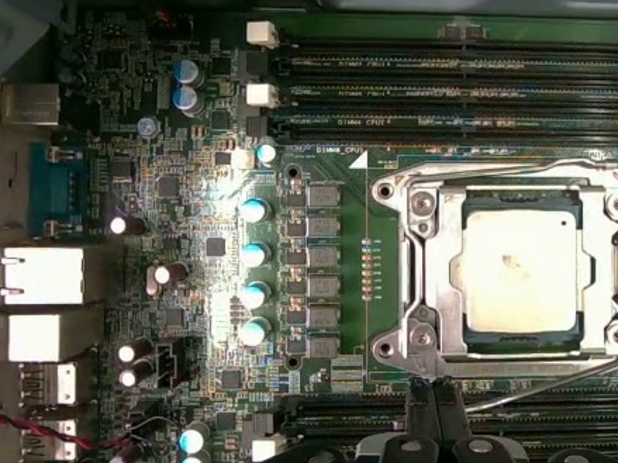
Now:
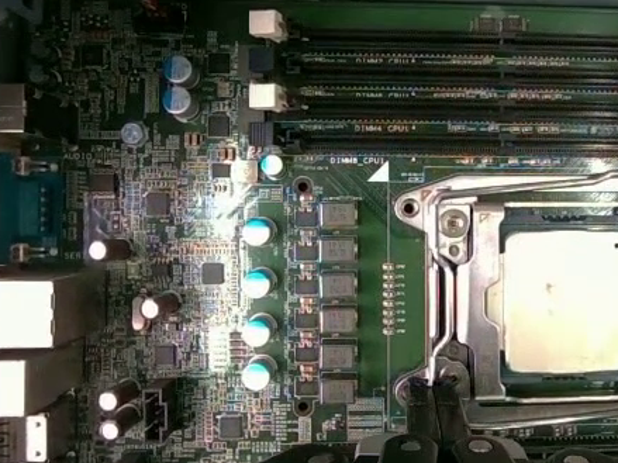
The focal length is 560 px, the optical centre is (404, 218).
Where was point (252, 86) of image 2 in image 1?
[249, 86]
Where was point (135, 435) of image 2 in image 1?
[149, 386]
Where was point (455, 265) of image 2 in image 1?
[424, 239]
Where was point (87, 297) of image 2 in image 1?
[108, 267]
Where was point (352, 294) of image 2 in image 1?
[335, 265]
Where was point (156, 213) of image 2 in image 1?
[167, 195]
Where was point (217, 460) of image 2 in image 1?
[219, 408]
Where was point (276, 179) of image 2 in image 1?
[270, 166]
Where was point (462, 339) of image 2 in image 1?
[430, 304]
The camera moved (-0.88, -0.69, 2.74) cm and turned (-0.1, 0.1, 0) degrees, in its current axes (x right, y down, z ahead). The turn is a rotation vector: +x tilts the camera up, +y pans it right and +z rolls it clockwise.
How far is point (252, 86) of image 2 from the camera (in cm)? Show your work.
Match in image 1: (249, 86)
Lens distortion: small
Corrected for the turn = (249, 86) rotated by (0.1, -0.1, 0) degrees = (248, 85)
Shift in x = 248 - 252 = -4 px, too small to triangulate
Depth by eye ≈ 15.2 cm
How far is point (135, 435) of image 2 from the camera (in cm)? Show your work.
Match in image 1: (149, 386)
Lens distortion: small
Corrected for the turn = (149, 386) rotated by (0.1, -0.1, 0) degrees = (148, 385)
Shift in y = 385 - 435 = -50 px
Pixels from centre = 385 - 218 = 167 px
Depth = (focal length * move down - pixels from centre * move ahead) / shift = (560 * (-0.69) - 167 * 2.74) / (-50) = (-386.4 - 457.58) / (-50) = -843.98 / (-50) = 16.9 cm
